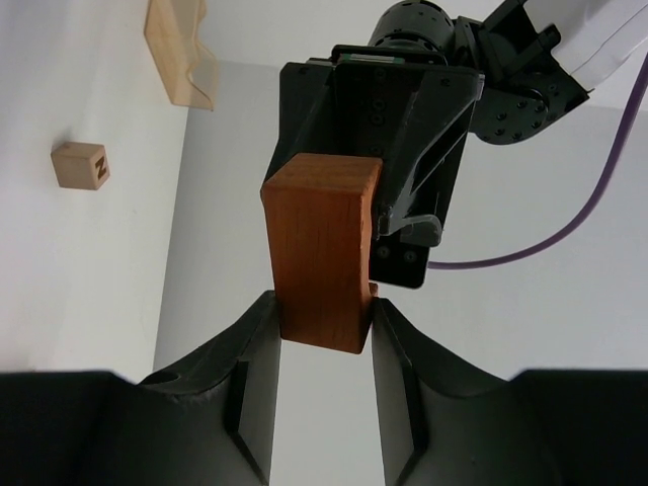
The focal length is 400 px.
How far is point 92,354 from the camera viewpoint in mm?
411

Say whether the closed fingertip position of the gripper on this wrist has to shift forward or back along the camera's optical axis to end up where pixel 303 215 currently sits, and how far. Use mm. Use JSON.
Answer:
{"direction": "back", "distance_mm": 37}

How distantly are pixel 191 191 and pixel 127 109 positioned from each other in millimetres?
324

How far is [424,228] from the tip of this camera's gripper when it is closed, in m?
0.085

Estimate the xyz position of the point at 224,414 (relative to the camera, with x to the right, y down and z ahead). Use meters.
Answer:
(-0.018, 0.027, 0.065)

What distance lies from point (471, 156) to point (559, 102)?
0.621m

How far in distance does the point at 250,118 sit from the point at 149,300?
1.436 ft

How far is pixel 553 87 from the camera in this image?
0.243 m

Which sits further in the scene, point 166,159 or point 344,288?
point 166,159

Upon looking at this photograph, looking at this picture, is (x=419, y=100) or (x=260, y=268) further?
(x=260, y=268)

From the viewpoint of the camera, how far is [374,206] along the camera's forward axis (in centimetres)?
11.8

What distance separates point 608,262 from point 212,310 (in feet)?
2.679

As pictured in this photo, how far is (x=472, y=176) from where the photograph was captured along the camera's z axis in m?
0.833

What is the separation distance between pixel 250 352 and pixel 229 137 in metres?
0.791

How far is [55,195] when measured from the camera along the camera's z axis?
32.2 centimetres

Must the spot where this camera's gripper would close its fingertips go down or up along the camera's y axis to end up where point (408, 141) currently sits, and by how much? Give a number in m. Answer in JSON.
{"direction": "up", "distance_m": 0.057}

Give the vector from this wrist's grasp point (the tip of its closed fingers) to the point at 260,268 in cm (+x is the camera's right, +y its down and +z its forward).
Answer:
(-13.3, 1.9, 61.5)

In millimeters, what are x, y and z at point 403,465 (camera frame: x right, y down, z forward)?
(14, 43, 79)

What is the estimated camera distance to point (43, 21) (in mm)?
291

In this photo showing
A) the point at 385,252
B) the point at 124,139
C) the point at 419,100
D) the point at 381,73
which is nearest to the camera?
the point at 419,100

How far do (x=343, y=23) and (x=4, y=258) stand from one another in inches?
28.17

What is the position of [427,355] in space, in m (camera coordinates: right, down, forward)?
(0.021, 0.024, 0.088)

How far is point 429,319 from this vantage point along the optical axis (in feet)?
2.483

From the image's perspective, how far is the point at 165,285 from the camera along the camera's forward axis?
2.385ft

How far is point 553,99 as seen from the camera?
0.817 feet

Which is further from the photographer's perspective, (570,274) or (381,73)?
(570,274)

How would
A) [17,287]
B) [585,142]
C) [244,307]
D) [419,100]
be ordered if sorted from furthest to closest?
[585,142] → [244,307] → [17,287] → [419,100]
